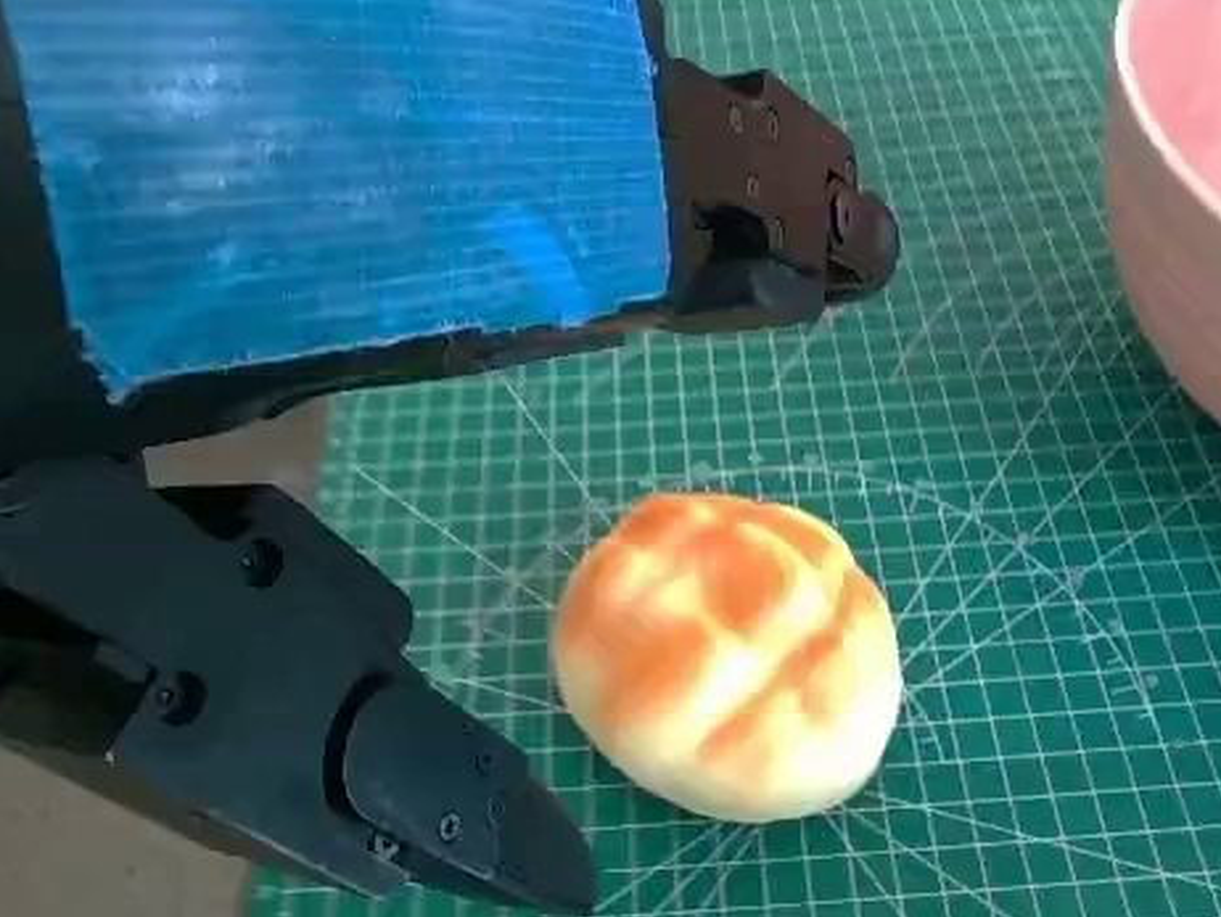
| the bread near (722, 651) width estimate (meters) | 0.075 |
| distance camera to the bread near (722, 651) (meters) | 0.210 |
